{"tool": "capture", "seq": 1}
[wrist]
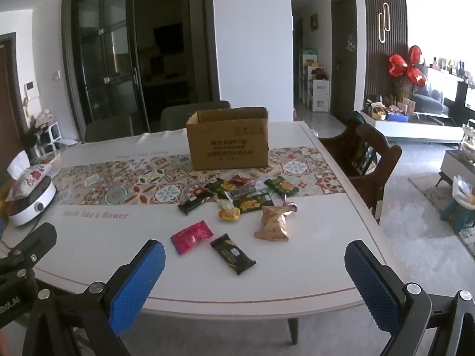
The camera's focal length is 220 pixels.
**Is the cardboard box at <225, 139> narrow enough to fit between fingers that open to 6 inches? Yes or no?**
No

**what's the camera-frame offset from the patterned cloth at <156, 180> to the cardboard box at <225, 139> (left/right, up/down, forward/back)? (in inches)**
Right: 8.6 inches, then up: 4.6 inches, then back: 0.8 inches

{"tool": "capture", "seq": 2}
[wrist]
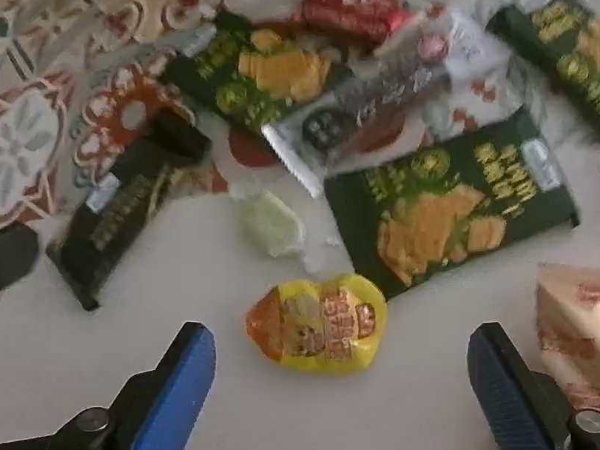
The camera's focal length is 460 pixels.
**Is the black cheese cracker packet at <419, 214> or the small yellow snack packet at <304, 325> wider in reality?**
The black cheese cracker packet

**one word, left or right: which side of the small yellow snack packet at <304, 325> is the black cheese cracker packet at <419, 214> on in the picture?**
Right

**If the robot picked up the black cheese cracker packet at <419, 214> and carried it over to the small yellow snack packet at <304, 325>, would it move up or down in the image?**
Down

